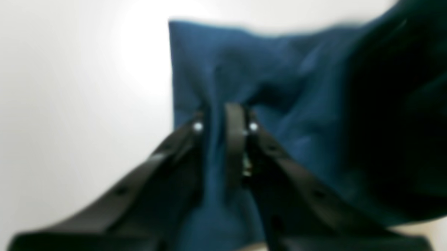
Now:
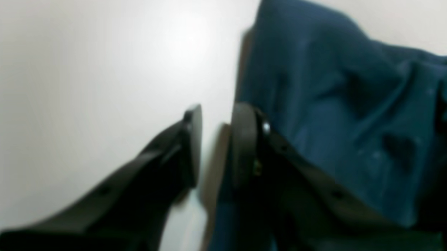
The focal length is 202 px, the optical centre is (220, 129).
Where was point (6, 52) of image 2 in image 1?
out of view
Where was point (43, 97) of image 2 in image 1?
out of view
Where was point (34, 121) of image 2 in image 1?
out of view
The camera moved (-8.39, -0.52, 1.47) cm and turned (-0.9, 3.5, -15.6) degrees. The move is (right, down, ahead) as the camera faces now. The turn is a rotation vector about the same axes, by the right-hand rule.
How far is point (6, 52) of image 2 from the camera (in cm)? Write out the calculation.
Match in image 1: out of view, so can't triangulate
Depth: about 9.8 cm
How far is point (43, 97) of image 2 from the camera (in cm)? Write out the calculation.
Match in image 1: out of view, so can't triangulate
Depth: about 10.1 cm
